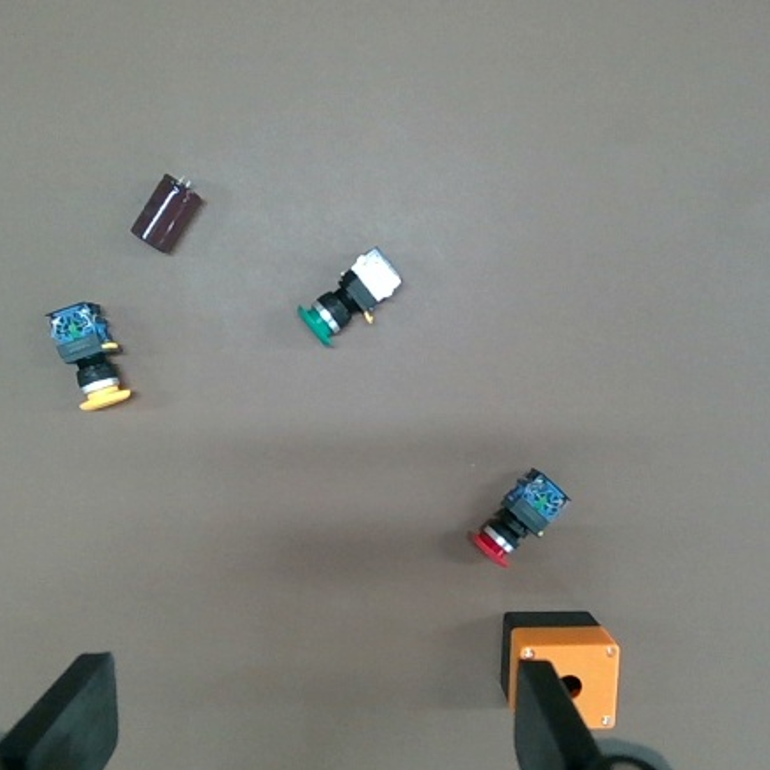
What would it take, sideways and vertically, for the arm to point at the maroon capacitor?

5.4 inches to the left, 6.8 inches up.

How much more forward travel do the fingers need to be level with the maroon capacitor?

About 14.3 inches.

